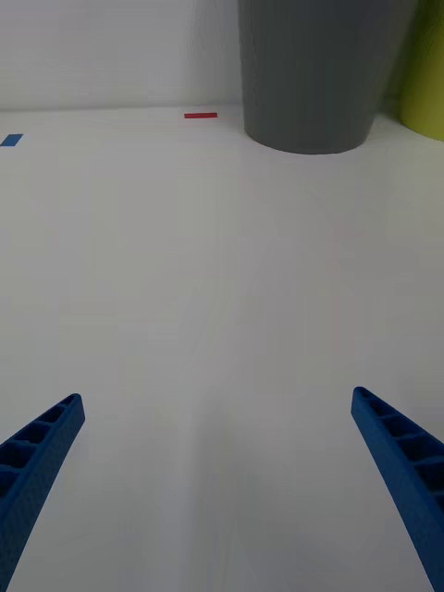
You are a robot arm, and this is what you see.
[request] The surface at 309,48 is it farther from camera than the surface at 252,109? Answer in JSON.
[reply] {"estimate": false}
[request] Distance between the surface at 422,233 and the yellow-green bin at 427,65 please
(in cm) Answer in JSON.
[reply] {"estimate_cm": 25.1}
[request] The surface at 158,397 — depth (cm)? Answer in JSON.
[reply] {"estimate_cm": 20.2}
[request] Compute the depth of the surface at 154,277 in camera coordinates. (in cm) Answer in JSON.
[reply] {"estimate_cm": 27.1}
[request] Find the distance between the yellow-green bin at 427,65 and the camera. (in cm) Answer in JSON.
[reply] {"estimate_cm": 41.6}
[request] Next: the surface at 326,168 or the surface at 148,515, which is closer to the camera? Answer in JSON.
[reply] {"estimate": "surface at 148,515"}
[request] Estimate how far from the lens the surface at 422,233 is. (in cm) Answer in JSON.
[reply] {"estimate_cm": 30.6}
